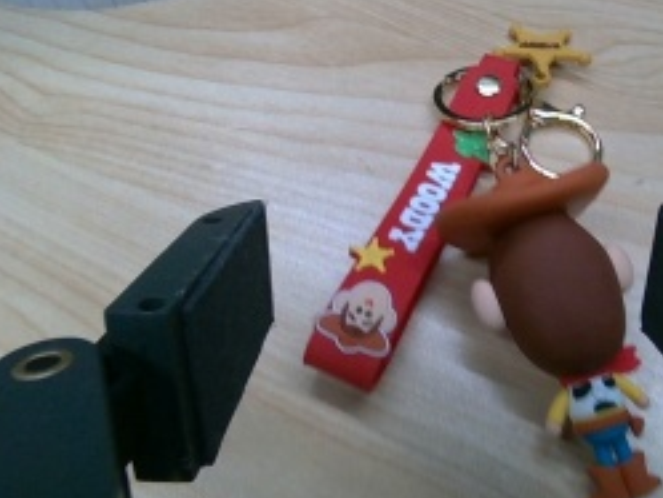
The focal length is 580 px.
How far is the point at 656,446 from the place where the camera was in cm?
12.0

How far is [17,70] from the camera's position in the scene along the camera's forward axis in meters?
0.202

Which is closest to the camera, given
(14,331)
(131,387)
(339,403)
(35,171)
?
(131,387)

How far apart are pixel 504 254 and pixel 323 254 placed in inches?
2.01

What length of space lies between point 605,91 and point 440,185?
0.220ft

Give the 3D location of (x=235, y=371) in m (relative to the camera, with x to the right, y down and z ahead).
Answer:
(-0.013, 0.018, 0.087)

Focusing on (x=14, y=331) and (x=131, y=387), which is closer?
(x=131, y=387)

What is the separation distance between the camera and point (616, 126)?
6.35 inches

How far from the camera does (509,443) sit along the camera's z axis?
0.408 feet

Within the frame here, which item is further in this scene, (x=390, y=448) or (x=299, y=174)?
(x=299, y=174)

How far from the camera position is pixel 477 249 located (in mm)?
133

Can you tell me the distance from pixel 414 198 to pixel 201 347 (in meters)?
0.086

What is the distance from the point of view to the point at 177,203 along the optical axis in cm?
16.7

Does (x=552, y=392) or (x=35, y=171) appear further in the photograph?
(x=35, y=171)

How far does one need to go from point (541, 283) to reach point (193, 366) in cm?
7.2

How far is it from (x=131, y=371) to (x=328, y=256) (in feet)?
0.279

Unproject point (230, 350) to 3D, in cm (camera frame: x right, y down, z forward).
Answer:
(-1.4, 1.4, 8.5)

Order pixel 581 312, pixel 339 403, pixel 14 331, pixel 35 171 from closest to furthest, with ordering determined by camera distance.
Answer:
1. pixel 581 312
2. pixel 339 403
3. pixel 14 331
4. pixel 35 171

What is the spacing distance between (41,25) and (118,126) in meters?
0.061

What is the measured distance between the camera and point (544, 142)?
16.1 centimetres

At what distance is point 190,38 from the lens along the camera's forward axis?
0.201m

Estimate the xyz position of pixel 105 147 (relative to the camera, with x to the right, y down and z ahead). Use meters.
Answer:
(-0.066, -0.030, 0.181)

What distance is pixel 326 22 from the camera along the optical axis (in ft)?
0.646
